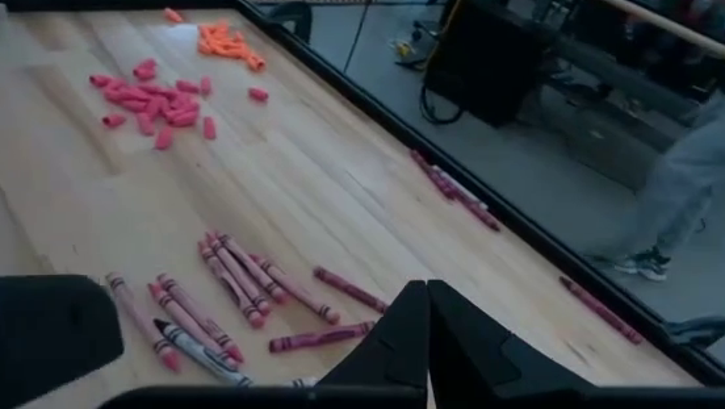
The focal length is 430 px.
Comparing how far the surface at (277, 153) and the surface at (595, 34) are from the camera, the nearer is the surface at (277, 153).
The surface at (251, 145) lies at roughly 46.9 cm from the camera.
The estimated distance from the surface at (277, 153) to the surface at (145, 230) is 16.4 cm.
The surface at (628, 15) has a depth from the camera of 226.7 cm.
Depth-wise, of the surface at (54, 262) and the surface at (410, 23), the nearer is the surface at (54, 262).
